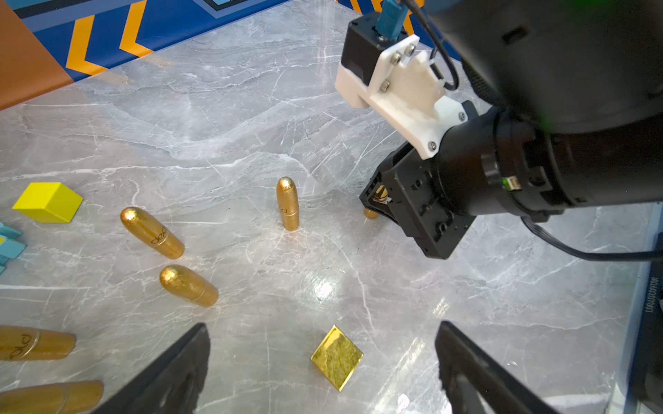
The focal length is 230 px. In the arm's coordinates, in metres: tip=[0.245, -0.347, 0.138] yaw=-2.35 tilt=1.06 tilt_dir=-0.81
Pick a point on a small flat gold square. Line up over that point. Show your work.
Small flat gold square: at (337, 357)
Where the gripper would land: (319, 343)
Error right in the image ≈ 0.011 m
Error up in the image ≈ -0.006 m
Image right, in the arm's axes = (cos(yaw), sin(yaw)) = (cos(-2.35), sin(-2.35)) = (-0.703, -0.711)
Image up, in the arm's axes = (-sin(yaw), cos(yaw)) = (0.711, -0.703)
Move = error right × image right + error up × image up = 0.011 × (-0.703, -0.711) + (-0.006) × (0.711, -0.703) = (-0.012, -0.004) m
New position = tip + move = (0.245, -0.347) + (-0.012, -0.004) = (0.233, -0.351) m
Length of the move = √((-0.012)² + (-0.004)²) = 0.013 m
Lined up to begin with (within 0.02 m)? 0.013 < 0.02, so yes
